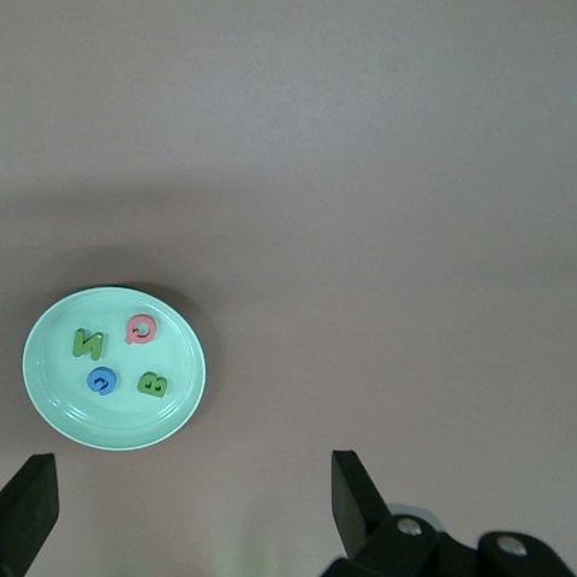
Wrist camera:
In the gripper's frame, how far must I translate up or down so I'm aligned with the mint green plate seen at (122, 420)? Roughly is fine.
14 centimeters down

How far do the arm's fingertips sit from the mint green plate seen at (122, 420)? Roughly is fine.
41 centimeters

